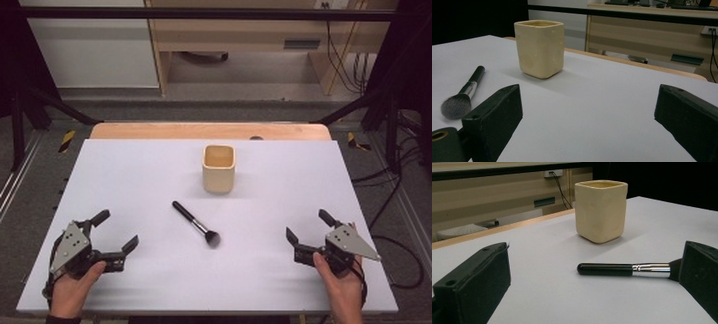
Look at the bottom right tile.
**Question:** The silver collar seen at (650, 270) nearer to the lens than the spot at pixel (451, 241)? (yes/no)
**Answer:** yes

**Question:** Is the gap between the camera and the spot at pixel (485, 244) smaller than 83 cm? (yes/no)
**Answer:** yes

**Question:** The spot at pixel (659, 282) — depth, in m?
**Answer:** 0.251 m

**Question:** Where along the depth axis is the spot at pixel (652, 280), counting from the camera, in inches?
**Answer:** 10.0 in

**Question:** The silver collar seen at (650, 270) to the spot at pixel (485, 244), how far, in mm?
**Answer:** 315 mm

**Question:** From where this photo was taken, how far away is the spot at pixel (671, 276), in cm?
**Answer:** 25.2 cm

